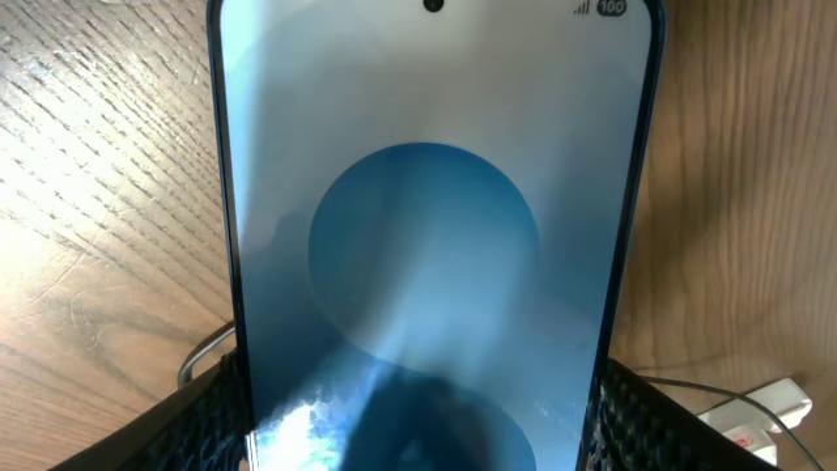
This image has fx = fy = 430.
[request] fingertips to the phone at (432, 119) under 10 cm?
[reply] Yep.
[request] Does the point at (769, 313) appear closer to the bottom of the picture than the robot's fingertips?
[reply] Nope.
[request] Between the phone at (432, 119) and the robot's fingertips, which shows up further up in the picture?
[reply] The phone at (432, 119).
